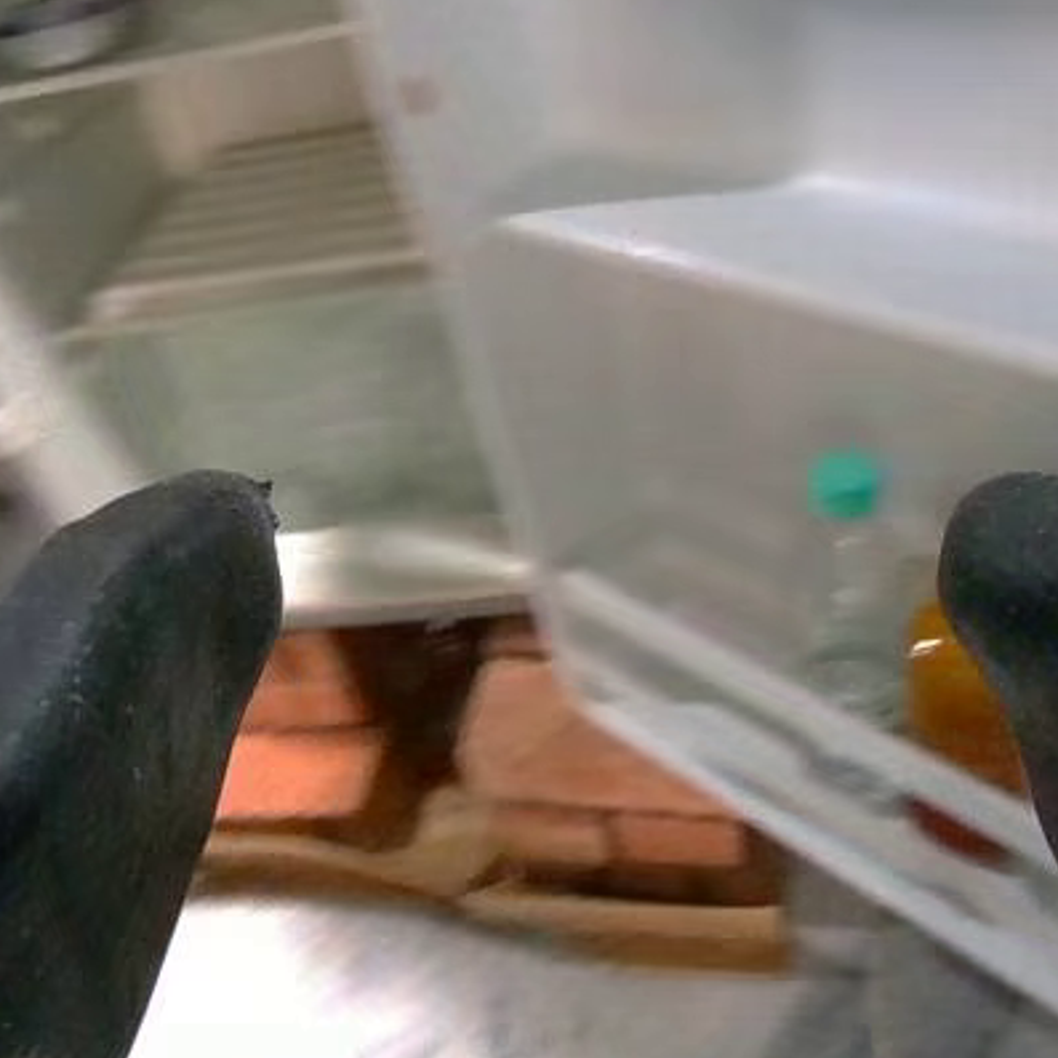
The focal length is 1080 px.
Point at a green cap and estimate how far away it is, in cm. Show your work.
Pixel: (846, 483)
Edge pixels: (808, 485), (880, 485)
Size in pixels = 880 − 808 = 72 px
Actual size ≈ 3.0 cm
Distance from the camera = focal length × actual size ÷ size in pixels = 1080 × 3.0 ÷ 72 = 45.0 cm
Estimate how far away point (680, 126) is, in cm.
43.8
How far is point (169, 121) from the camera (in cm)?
94.4
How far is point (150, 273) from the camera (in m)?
0.805
